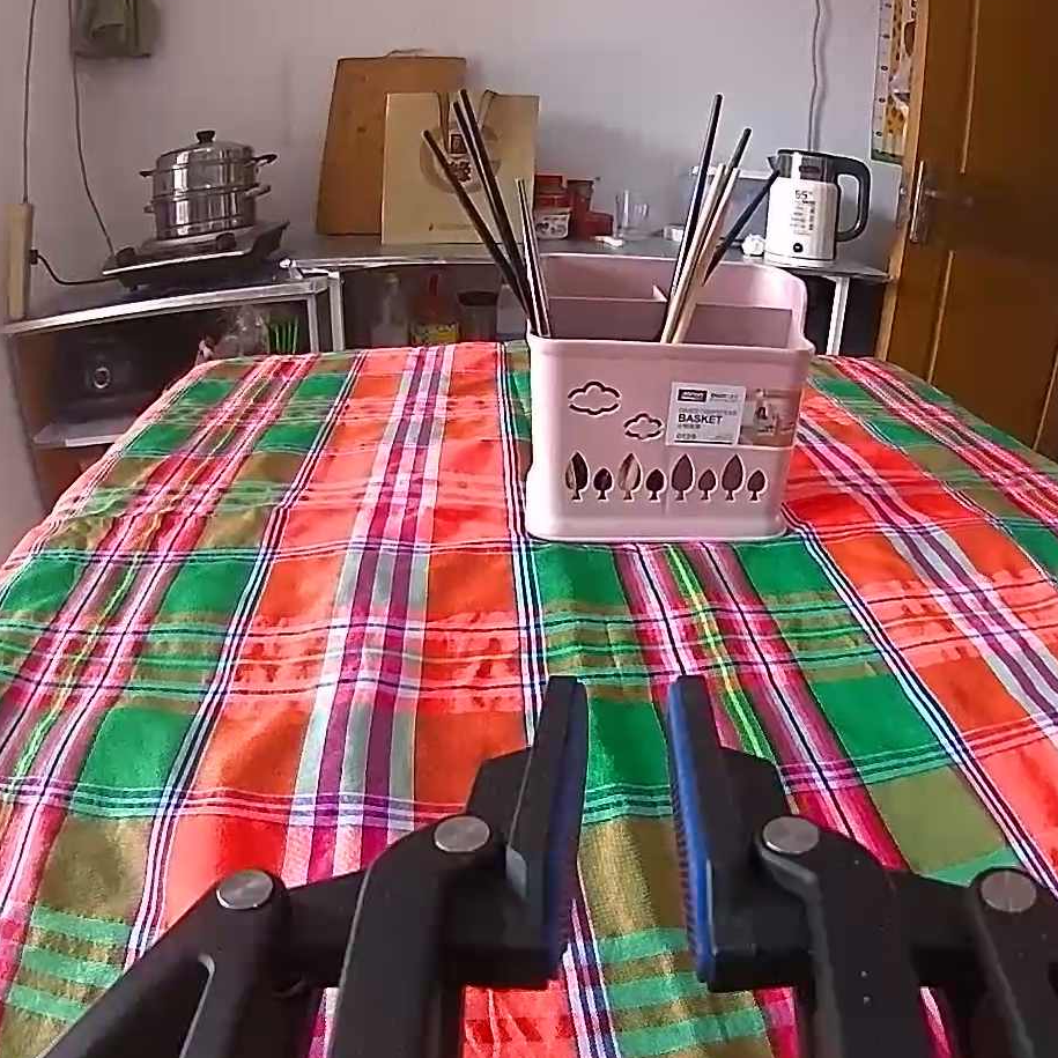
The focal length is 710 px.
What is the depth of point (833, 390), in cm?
66.6
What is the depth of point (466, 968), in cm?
6.2
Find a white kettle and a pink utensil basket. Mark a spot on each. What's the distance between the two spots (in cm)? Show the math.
White kettle: at (805, 182), depth ≈ 127.4 cm
Pink utensil basket: at (651, 442), depth ≈ 36.9 cm
Gap in the image plane ≈ 70.3 cm
Depth gap = 127.4 − 36.9 = 90.5 cm
Total distance = √(gap in the image plane² + depth gap²) = √(70.3² + 90.5²) = 114.6 cm
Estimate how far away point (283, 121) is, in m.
1.360
